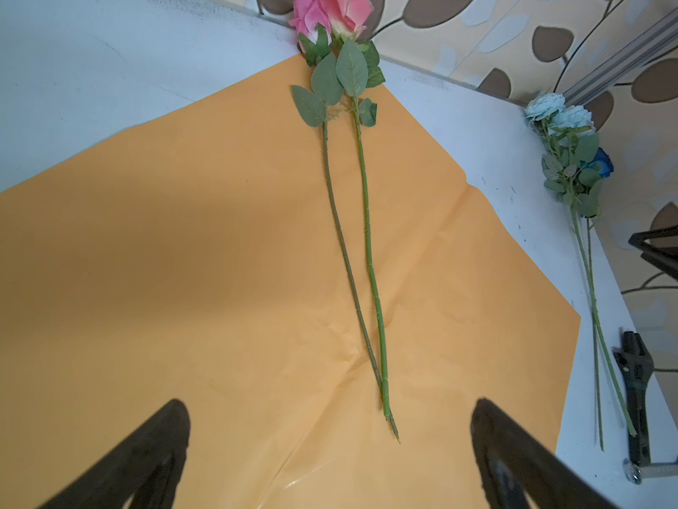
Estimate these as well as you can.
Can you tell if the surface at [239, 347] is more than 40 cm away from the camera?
No.

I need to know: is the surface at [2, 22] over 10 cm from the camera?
Yes.

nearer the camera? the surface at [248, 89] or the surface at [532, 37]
The surface at [248, 89].

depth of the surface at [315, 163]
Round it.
33 cm.

